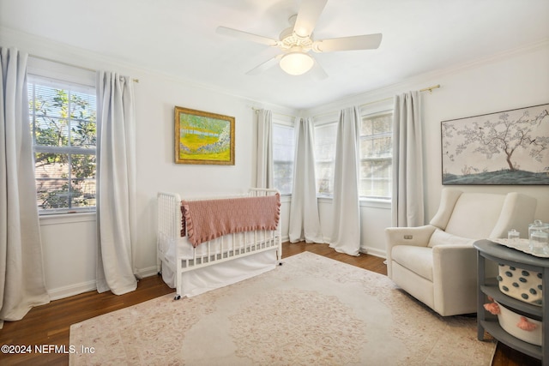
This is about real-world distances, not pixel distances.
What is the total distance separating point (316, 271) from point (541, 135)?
2571 mm

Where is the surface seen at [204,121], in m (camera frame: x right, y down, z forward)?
(-0.94, -0.83, 3.21)

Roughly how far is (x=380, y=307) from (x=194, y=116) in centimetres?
297

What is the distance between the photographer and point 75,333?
5.66 ft

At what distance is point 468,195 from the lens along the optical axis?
96.4 inches

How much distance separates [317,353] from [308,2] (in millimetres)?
2123

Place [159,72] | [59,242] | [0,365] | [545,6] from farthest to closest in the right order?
[159,72]
[59,242]
[545,6]
[0,365]

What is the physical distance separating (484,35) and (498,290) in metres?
2.12

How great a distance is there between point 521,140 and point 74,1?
398 centimetres

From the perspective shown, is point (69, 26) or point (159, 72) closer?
point (69, 26)

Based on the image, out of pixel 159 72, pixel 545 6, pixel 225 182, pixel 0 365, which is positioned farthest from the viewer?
pixel 225 182

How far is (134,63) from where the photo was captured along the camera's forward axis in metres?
2.61

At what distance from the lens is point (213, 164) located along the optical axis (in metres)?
3.32

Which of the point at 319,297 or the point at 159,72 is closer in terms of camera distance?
the point at 319,297

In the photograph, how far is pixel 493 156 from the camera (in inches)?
97.0

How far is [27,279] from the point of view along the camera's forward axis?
2.08 meters

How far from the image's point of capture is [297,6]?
1.72 metres

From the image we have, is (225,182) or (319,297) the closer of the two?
(319,297)

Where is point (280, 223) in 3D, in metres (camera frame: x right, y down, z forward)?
(0.07, 0.51, 3.03)

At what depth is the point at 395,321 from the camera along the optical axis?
1868 millimetres

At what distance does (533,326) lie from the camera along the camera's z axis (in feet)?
4.61

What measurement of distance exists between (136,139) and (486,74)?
3.89m

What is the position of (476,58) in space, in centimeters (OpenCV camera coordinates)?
(214, -132, 251)
